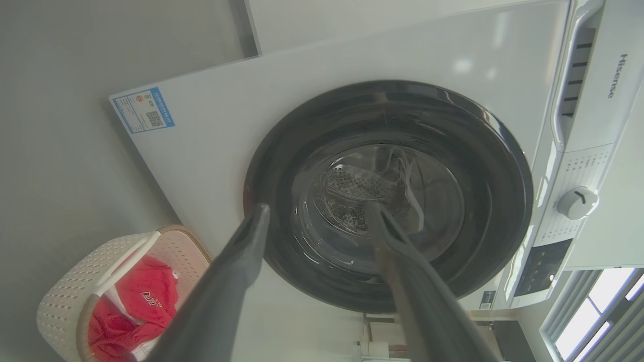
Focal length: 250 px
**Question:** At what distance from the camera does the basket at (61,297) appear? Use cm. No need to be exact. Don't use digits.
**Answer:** thirty centimetres

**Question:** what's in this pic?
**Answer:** A tilted view of a white Hisense front-load washing machine with a dark round door, a basket with red clothing beside it, and two gripper fingers in the foreground.

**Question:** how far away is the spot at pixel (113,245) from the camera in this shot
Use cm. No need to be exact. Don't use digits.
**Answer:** thirty-eight centimetres

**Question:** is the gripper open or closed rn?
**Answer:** Open, fingers apart

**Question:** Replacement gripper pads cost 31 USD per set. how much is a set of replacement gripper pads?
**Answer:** A set costs 31 USD.

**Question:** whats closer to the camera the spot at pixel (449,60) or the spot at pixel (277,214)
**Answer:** the spot at pixel (449,60)

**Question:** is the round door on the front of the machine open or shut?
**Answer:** Shut

